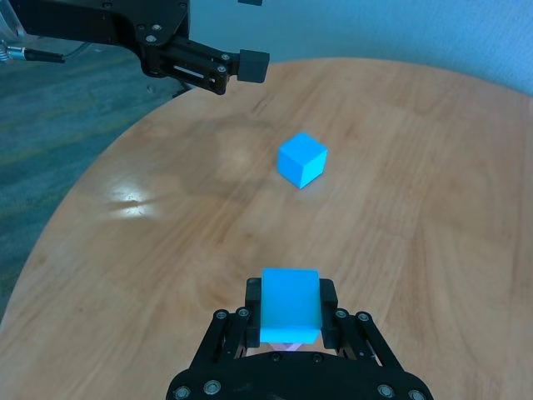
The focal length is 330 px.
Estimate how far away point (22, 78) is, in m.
1.576
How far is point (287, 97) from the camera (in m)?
0.373
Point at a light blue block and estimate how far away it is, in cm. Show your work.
Location: (302, 156)
Opposite edges: (284, 176), (318, 142)
Apparent size = sqrt((318 - 284)^2 + (176 - 142)^2) = 48 px
True size ≈ 4.2 cm
Distance = focal length * true size / apparent size = 330 * 4.2 / 48 = 28.9 cm
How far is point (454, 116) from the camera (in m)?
0.363
